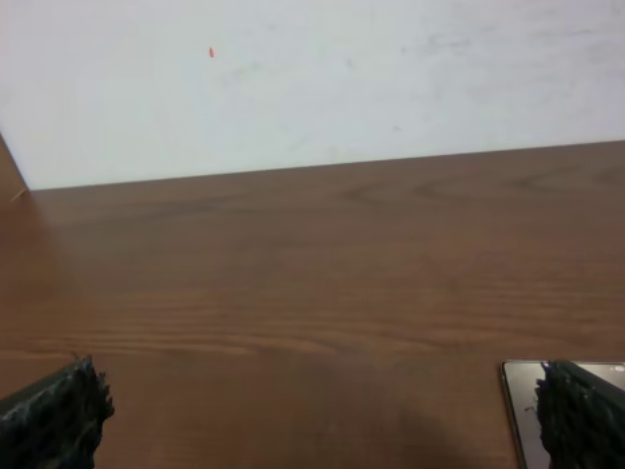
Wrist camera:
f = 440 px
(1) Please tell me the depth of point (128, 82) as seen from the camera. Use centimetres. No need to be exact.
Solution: ~58 centimetres.
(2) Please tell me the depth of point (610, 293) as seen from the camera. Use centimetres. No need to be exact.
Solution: ~33 centimetres.
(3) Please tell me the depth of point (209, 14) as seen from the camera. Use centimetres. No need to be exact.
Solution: ~53 centimetres.
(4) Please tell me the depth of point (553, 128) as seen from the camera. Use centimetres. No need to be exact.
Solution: ~56 centimetres.
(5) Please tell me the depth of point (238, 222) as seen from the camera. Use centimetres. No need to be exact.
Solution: ~50 centimetres.
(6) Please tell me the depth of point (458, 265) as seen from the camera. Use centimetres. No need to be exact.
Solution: ~38 centimetres.
